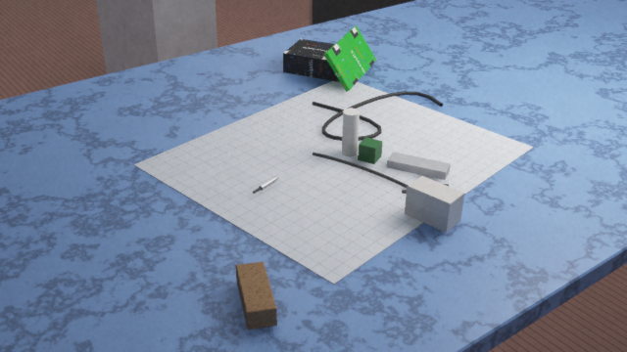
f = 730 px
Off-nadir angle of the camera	59 degrees
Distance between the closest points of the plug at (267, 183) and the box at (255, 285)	16.4 cm
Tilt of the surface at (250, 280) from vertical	90 degrees
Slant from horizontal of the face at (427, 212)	90 degrees
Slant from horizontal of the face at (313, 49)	0 degrees
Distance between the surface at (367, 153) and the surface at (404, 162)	5.1 cm
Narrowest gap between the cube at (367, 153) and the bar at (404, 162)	1.5 cm
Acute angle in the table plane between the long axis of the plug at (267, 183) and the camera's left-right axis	53 degrees
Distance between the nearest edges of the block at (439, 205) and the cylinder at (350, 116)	14.0 cm
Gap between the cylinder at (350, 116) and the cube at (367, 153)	0.8 cm
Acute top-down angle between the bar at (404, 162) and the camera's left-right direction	23 degrees
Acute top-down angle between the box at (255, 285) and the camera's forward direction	14 degrees
